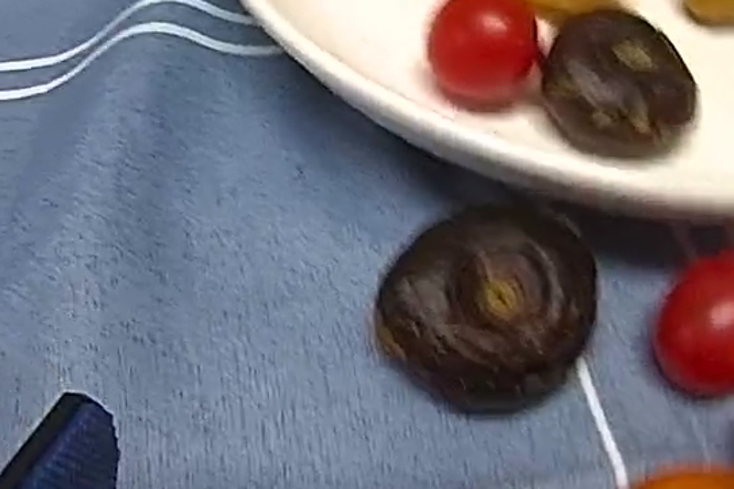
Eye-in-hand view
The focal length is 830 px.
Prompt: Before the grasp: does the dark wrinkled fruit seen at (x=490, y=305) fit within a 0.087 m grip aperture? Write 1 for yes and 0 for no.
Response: 1

